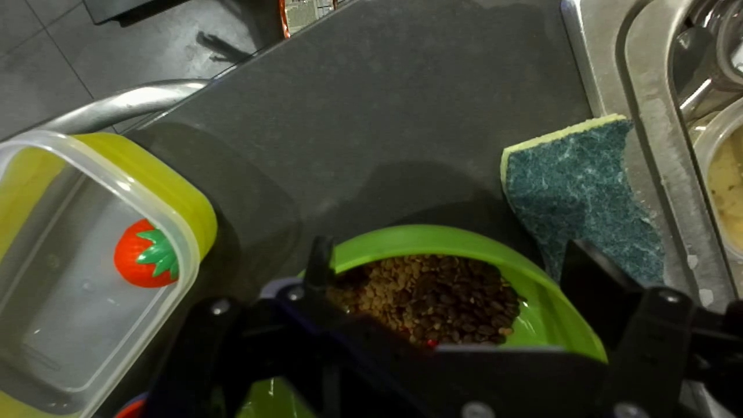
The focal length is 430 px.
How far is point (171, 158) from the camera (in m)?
0.27
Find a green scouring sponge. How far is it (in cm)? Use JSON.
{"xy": [563, 177], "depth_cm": 24.1}
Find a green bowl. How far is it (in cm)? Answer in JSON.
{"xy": [550, 324], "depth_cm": 24.2}
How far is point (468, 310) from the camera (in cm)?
26.4
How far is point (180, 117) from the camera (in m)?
0.26
